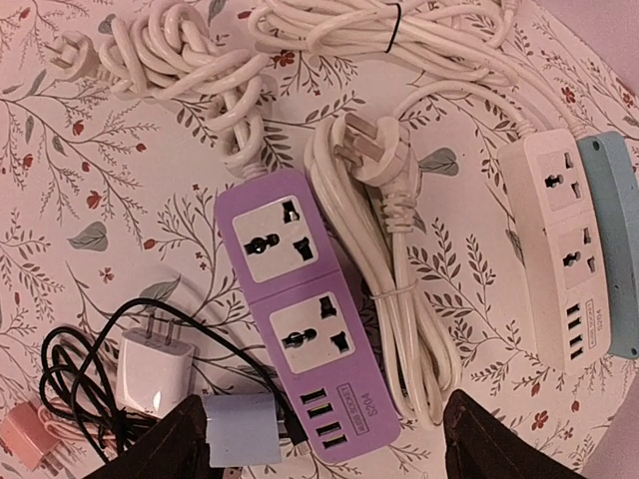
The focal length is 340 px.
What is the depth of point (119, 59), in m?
0.156
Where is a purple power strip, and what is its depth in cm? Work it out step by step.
Pixel: (303, 306)
Edges: (260, 335), (352, 300)
Apparent span = sqrt((352 - 260)**2 + (335 - 300)**2) = 98 px
True span ~ 4.8 cm
Distance = focal length * true span / apparent span = 340 * 4.8 / 98 = 16.7 cm
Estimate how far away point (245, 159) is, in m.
0.168
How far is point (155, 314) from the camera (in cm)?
18.7
